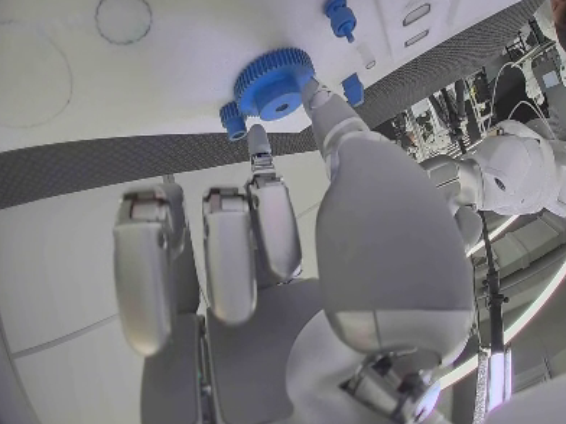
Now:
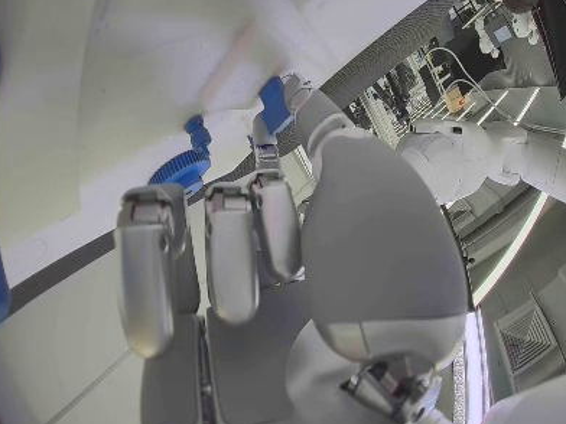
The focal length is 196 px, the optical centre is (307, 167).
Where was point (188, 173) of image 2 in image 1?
[292, 75]
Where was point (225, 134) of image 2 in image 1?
[334, 57]
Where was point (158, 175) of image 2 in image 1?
[259, 57]
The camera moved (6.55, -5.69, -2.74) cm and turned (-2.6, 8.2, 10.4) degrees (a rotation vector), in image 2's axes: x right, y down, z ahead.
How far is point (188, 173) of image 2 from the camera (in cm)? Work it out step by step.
Match in image 1: (292, 75)
Lens distortion: too large to triangulate
Depth ~ 15.1 cm
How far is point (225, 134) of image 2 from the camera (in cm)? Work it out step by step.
Match in image 1: (334, 57)
Lens distortion: too large to triangulate
Depth ~ 17.9 cm
